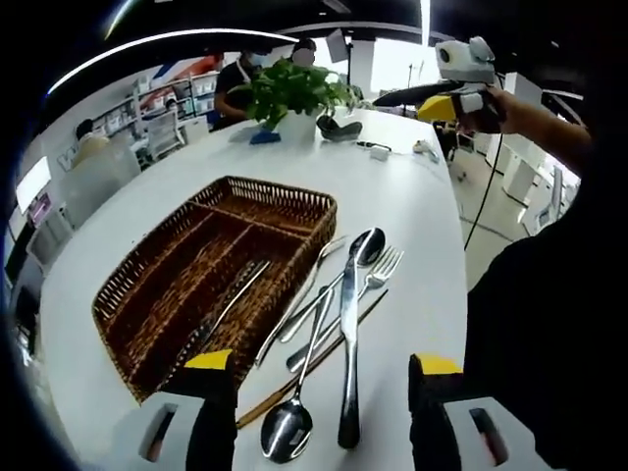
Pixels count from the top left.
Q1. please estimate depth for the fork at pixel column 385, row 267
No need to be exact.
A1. That's 0.27 m.

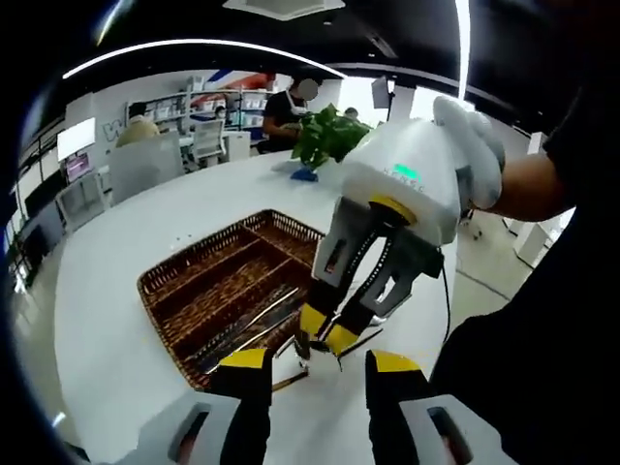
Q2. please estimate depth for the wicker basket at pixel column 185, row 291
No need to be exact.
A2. That's 0.28 m.

